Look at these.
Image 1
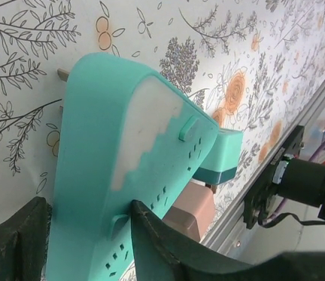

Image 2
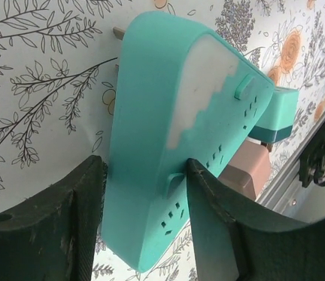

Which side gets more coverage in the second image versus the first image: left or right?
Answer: left
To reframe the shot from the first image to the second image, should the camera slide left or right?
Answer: left
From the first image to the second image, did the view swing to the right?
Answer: no
